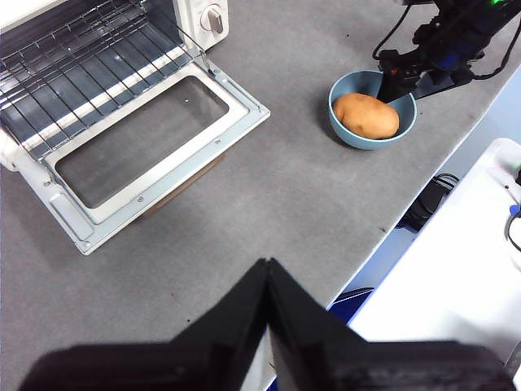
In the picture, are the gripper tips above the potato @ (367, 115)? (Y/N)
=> N
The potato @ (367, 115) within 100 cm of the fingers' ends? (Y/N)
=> Y
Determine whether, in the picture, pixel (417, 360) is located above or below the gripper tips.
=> below
